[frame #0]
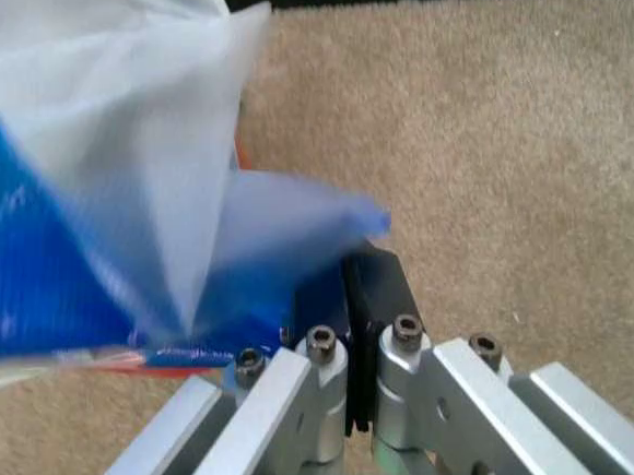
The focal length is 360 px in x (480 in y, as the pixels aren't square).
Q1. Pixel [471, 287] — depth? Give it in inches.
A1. 12.6 inches

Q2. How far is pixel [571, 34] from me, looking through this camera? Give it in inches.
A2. 15.1 inches

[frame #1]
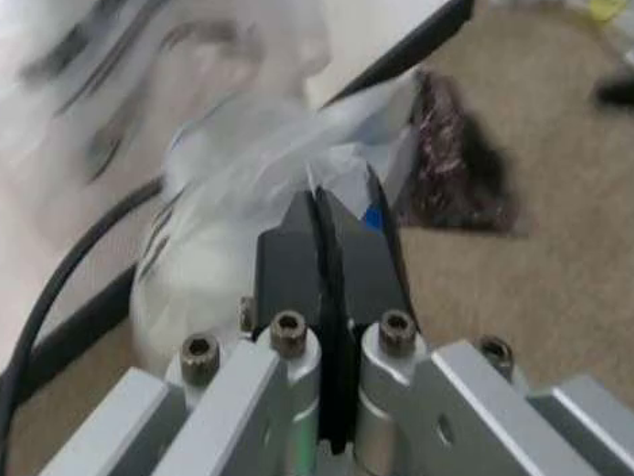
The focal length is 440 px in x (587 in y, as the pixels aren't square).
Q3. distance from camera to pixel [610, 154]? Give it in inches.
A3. 23.2 inches

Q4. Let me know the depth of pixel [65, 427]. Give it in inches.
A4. 19.2 inches

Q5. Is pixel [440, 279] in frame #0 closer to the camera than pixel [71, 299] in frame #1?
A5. yes

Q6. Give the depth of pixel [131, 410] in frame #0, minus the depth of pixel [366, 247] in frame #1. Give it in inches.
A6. 8.9 inches

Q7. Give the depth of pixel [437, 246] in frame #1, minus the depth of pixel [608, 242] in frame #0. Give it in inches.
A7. 9.7 inches

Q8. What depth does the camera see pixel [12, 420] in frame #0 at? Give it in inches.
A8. 13.9 inches

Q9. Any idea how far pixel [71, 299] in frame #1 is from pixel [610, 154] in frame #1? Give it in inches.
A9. 26.6 inches

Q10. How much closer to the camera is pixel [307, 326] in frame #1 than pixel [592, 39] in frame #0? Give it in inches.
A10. 11.3 inches

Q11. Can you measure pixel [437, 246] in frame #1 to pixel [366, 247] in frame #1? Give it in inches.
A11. 18.5 inches

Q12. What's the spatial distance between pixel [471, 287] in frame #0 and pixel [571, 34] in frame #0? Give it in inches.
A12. 9.6 inches

